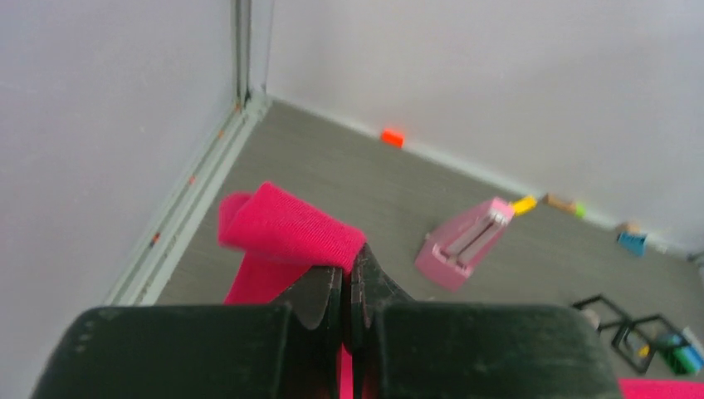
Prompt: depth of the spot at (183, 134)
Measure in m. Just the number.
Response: 0.625

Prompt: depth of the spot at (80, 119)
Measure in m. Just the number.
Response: 0.379

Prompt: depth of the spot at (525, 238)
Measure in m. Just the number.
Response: 0.780

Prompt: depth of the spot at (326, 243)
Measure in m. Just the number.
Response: 0.117

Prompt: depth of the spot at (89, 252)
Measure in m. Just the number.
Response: 0.475

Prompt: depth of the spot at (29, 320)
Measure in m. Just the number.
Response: 0.410

